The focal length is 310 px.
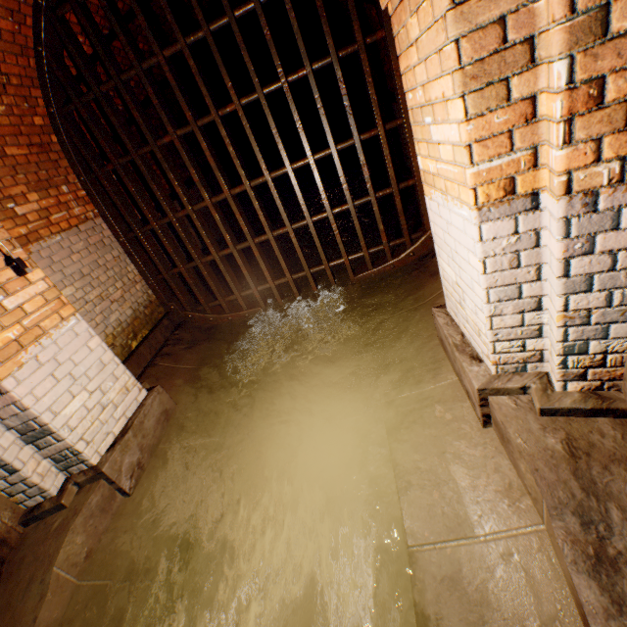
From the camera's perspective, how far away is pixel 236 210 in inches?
170

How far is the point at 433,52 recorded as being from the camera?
138 cm

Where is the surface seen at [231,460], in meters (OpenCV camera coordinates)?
(-0.78, 1.40, 2.97)

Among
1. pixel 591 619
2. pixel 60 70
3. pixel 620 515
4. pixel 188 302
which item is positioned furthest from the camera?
pixel 188 302

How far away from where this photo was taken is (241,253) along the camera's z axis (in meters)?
4.79

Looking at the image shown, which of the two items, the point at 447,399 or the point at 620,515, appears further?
the point at 447,399

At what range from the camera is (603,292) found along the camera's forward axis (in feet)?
4.56

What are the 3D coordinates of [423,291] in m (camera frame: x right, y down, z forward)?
(1.33, -0.27, 3.78)

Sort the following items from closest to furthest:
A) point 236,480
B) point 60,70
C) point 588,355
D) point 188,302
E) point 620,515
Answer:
point 620,515 < point 588,355 < point 236,480 < point 60,70 < point 188,302

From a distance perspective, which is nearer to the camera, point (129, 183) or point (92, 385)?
point (92, 385)

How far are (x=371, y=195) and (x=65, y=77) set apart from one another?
3877 millimetres

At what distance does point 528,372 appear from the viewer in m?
1.92

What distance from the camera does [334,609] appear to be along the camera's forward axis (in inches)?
70.3

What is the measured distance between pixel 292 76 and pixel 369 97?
0.92 meters

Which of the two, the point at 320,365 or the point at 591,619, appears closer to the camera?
the point at 591,619

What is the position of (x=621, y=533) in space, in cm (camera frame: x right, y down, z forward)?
(130, 93, 132)

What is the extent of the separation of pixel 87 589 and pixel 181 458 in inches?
40.6

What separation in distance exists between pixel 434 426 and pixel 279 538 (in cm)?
137

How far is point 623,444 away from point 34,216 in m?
5.28

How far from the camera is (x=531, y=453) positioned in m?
1.61

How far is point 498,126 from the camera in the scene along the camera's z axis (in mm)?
1295

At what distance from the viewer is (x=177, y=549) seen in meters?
2.31

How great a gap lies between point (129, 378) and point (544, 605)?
3.54 m
